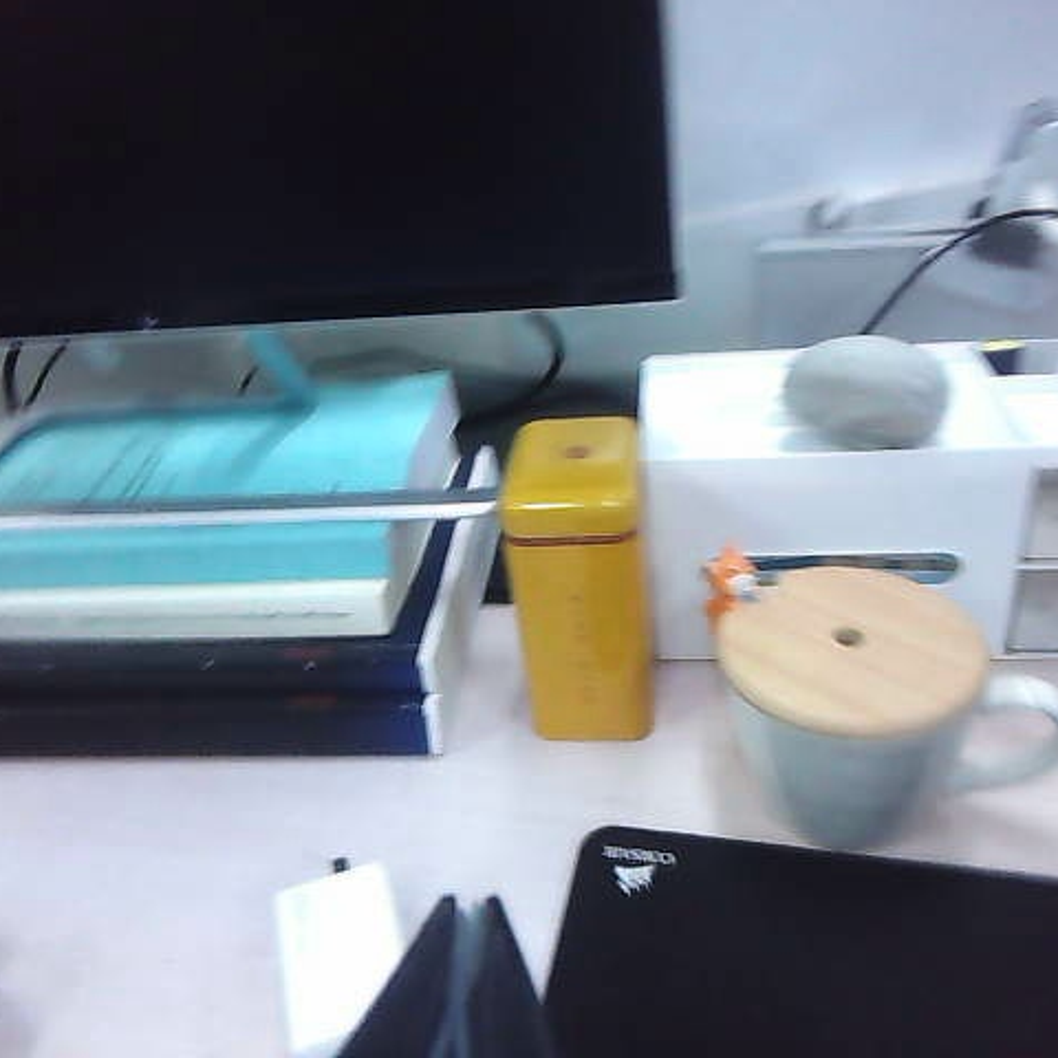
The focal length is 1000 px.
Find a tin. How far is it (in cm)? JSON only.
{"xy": [576, 574], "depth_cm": 42.9}
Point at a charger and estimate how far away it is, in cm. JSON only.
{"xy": [338, 953], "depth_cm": 37.6}
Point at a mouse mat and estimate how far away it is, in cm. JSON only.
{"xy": [902, 948], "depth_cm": 37.7}
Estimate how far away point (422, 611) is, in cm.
50.0
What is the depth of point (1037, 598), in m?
0.481
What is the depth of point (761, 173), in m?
0.616
